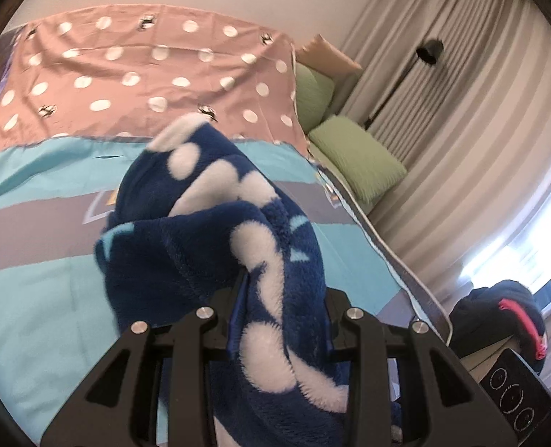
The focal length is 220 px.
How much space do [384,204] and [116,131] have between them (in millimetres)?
1337

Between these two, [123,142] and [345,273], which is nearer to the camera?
[345,273]

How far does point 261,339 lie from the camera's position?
0.079 metres

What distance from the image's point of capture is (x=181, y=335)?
6.2 cm

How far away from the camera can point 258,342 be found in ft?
0.257

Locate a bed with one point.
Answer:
(32, 310)

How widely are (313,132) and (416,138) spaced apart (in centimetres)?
60.7

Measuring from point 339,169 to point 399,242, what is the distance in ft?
1.950

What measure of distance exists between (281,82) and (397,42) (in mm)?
835

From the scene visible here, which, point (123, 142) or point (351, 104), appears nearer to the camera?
point (123, 142)

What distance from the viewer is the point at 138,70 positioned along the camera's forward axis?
565 millimetres

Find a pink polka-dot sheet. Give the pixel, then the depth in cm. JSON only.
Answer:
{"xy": [133, 69], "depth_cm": 55.2}

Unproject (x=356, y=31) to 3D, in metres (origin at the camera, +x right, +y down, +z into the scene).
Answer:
(0.573, -1.353, 1.046)

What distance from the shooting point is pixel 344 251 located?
0.504 meters

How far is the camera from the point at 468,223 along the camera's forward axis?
2.839 feet

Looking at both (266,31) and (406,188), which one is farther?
(406,188)

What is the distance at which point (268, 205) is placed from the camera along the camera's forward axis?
111mm

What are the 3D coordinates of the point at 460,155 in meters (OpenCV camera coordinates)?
(0.970, -0.346, 0.818)

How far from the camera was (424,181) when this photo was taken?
1.007 m
